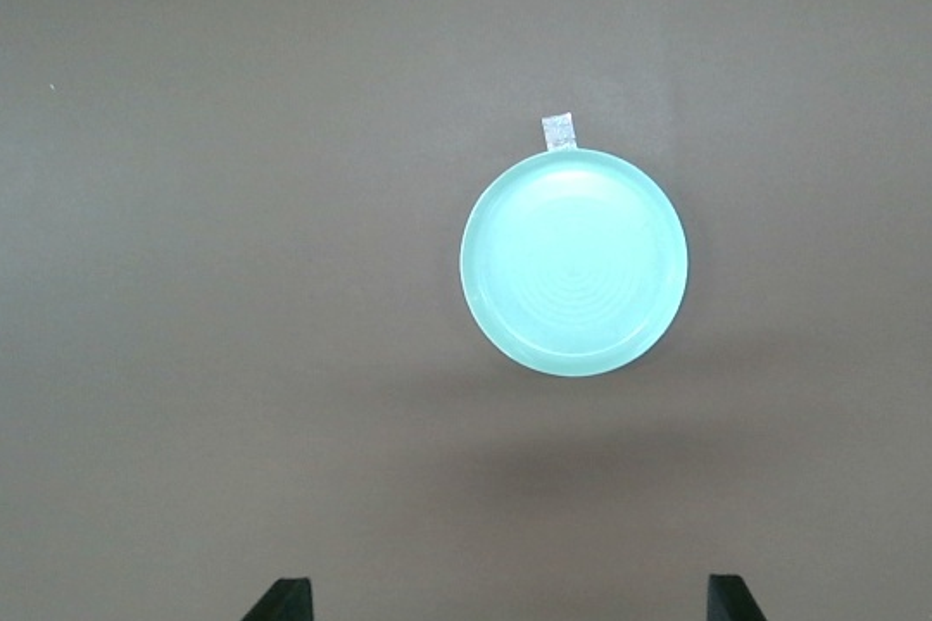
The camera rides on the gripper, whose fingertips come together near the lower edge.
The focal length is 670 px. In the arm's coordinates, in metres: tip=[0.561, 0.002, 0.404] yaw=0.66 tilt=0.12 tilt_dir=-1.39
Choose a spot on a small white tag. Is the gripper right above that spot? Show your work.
Small white tag: pixel (556, 125)
Spot straight below the gripper: (567, 319)
Error right in the picture ≈ -0.007 m
Error up in the picture ≈ 0.157 m
Picture right, in the arm's axes = (cos(yaw), sin(yaw)) = (cos(0.66), sin(0.66)) = (0.790, 0.613)
Picture up, in the arm's axes = (-sin(yaw), cos(yaw)) = (-0.613, 0.790)
Move = error right × picture right + error up × picture up = -0.007 × (0.790, 0.613) + 0.157 × (-0.613, 0.790) = (-0.102, 0.120) m
Target = tip + move = (0.561, 0.002) + (-0.102, 0.120) = (0.459, 0.122) m
Distance to move = √((-0.102)² + 0.120²) = 0.157 m
Lined up (within 0.02 m)? 0.157 ≥ 0.02, so no
